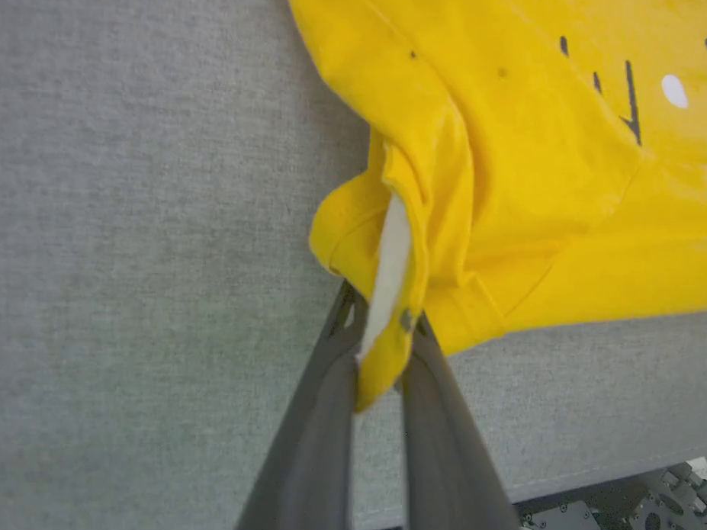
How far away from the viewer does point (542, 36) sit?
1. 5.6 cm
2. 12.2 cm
2

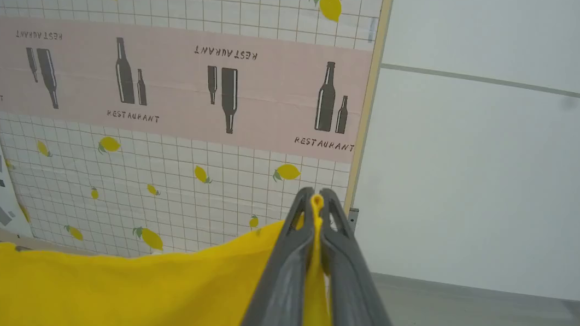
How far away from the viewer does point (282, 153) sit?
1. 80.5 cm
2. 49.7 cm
1

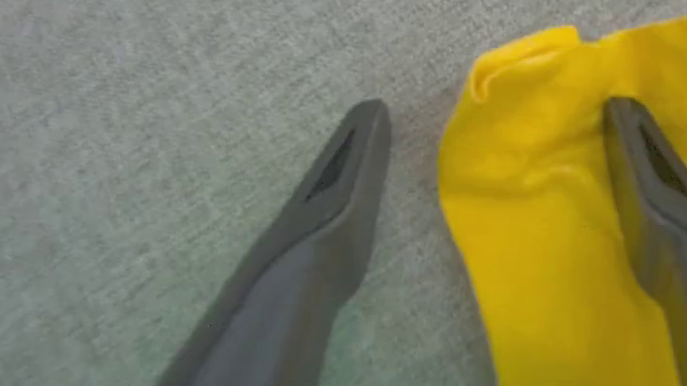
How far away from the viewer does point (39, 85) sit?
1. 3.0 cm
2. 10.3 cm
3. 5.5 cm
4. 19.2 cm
2

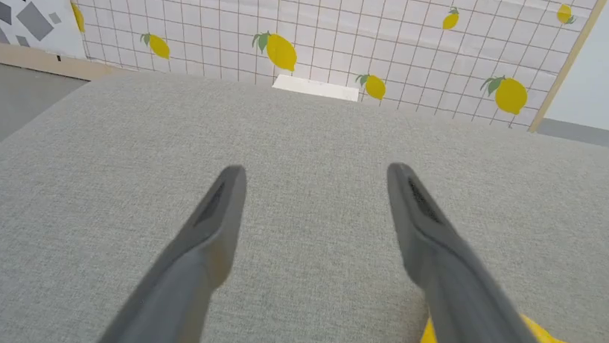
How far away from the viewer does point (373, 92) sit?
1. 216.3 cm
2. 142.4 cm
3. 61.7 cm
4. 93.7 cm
4

